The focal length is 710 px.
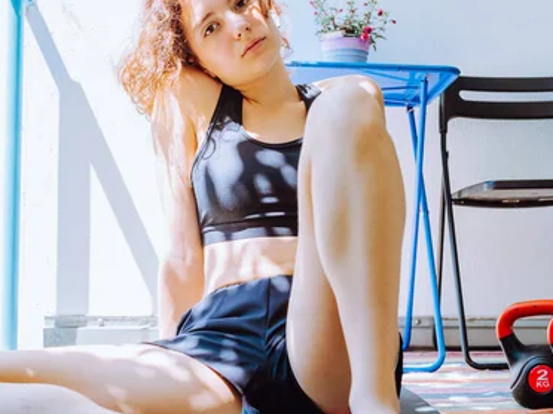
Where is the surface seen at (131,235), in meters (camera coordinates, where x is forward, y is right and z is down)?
(2.35, -0.48, 0.09)

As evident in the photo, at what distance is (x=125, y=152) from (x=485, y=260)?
50.1 inches

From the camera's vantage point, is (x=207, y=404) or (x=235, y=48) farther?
(x=235, y=48)

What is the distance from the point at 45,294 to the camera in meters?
2.31

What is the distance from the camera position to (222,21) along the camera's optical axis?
1.21m

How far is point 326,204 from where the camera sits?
2.95ft

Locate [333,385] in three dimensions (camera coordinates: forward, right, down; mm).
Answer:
(977, 77, 241)

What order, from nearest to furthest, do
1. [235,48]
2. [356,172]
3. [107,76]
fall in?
[356,172] < [235,48] < [107,76]

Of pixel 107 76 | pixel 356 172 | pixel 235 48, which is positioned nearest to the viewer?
pixel 356 172

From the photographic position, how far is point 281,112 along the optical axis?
1.26 metres

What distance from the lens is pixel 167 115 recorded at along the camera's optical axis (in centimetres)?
130

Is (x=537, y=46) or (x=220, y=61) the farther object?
(x=537, y=46)

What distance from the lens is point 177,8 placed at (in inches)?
50.1

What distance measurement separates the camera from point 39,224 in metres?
2.31

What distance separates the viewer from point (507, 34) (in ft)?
8.21

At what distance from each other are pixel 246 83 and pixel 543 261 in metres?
1.62

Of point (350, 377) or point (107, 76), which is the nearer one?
point (350, 377)

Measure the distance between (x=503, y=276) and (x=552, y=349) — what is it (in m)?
1.00

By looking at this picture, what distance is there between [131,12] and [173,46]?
46.0 inches

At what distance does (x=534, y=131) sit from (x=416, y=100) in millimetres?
523

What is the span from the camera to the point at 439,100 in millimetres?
2288

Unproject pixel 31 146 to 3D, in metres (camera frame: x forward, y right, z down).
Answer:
(2.31, -0.81, -0.20)

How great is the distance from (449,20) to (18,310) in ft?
5.75
